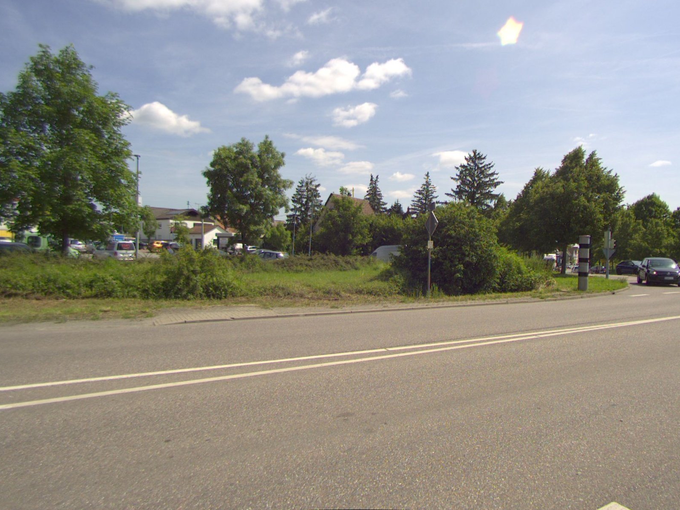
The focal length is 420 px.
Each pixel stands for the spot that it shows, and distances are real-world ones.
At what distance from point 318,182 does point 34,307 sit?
62.3m

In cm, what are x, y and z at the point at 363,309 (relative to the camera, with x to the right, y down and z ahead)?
(62, 137, 1093)

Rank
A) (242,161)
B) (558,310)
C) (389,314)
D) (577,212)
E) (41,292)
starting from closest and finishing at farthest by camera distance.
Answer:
(389,314)
(558,310)
(41,292)
(242,161)
(577,212)

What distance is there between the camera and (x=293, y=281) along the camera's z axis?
19075 mm

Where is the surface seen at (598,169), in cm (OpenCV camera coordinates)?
(1984, -627, 3117)

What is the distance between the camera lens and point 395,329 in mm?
8295

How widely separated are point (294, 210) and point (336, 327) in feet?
214

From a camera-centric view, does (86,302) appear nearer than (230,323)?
No

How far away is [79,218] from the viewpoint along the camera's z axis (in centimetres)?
1915

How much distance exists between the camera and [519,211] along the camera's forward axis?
3604cm

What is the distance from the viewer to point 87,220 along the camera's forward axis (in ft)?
59.8

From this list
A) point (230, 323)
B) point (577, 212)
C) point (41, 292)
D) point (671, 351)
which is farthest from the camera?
point (577, 212)

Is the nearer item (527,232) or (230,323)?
(230,323)

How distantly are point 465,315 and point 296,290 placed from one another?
8.04 metres

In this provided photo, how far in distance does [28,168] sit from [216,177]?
356 inches

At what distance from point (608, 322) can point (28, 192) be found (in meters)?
20.6

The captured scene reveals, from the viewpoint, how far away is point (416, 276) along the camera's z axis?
69.2ft

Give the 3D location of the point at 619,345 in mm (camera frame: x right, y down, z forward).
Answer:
(4821, 1493, 6959)

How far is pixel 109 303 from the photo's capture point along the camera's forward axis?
11096 mm

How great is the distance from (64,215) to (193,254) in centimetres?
749

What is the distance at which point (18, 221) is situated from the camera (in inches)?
730

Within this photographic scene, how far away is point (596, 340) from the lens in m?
7.32

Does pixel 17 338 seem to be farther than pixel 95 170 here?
No
